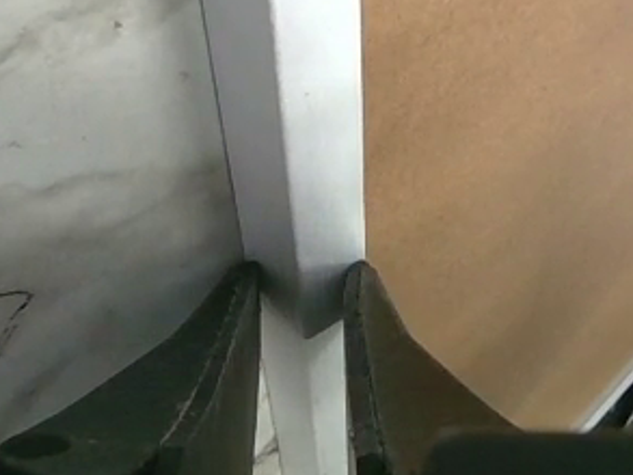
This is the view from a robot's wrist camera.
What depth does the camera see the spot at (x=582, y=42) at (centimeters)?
Roughly 19.2cm
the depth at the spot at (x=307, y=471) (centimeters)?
Roughly 19.3cm
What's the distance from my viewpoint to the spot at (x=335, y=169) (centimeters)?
Roughly 13.1cm
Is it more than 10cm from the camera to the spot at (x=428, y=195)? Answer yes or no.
Yes
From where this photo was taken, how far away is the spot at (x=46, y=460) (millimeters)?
Roughly 71mm
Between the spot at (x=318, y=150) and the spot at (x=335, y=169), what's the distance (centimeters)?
Roughly 0.7cm
